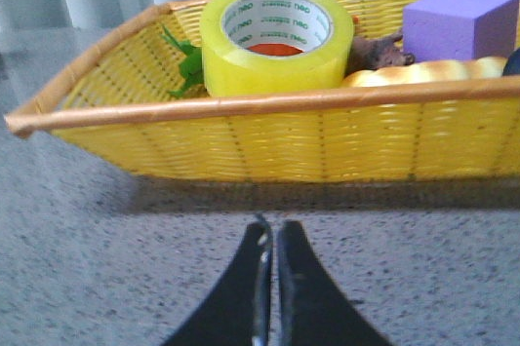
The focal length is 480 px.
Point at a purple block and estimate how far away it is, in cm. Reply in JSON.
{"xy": [460, 20], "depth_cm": 35.2}
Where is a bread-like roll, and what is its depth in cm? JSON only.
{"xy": [424, 74], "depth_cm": 30.1}
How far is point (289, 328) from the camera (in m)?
0.071
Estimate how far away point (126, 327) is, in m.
0.211
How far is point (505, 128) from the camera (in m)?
0.225
